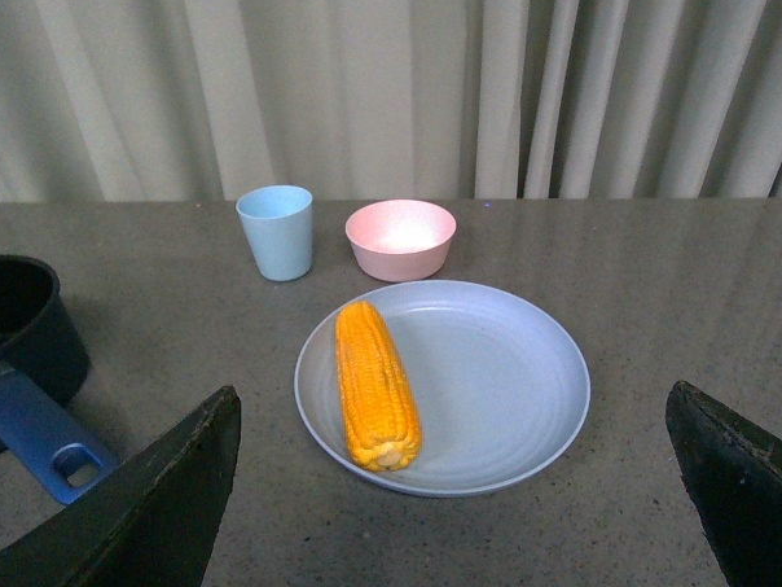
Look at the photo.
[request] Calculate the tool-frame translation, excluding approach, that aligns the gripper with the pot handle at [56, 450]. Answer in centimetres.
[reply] 18.9 cm to the left, 13.6 cm down
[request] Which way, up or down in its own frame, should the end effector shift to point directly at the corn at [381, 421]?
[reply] Down
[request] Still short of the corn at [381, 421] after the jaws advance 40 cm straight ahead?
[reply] No
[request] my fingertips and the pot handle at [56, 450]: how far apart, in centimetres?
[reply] 25.6 cm
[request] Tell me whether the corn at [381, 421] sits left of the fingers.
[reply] Yes
